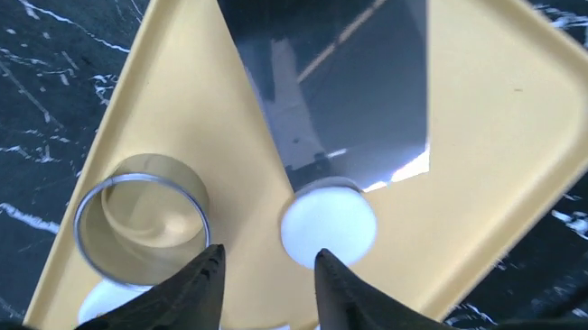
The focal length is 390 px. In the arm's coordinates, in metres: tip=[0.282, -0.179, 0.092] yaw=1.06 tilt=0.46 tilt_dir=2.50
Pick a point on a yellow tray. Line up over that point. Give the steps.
Yellow tray: pixel (524, 93)
Spot straight below the gripper: (261, 190)
Offset right in the picture ≈ 0.132 m
Offset up in the picture ≈ 0.051 m
Picture right, in the arm's axes = (cos(yaw), sin(yaw)) = (cos(1.06), sin(1.06)) = (0.489, 0.872)
Picture up, in the arm's axes = (-sin(yaw), cos(yaw)) = (-0.872, 0.489)
Move = offset right × picture right + offset up × picture up = 0.132 × (0.489, 0.872) + 0.051 × (-0.872, 0.489) = (0.020, 0.140) m
Goal = tip + move = (0.282, -0.179) + (0.020, 0.140) = (0.302, -0.039) m
Length of the move = √(0.020² + 0.140²) = 0.141 m
Lined up to begin with (within 0.02 m)? 0.141 ≥ 0.02, so no
